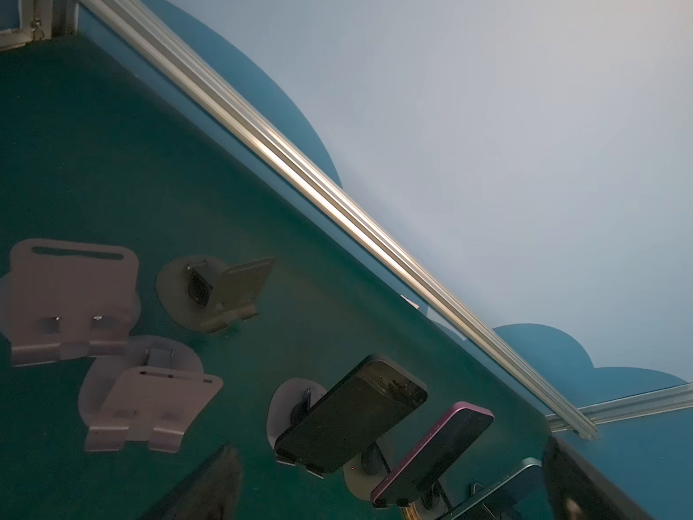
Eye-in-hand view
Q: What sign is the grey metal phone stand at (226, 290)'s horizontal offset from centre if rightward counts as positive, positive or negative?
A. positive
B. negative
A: B.
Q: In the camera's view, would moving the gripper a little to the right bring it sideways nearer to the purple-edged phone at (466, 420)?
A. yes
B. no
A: A.
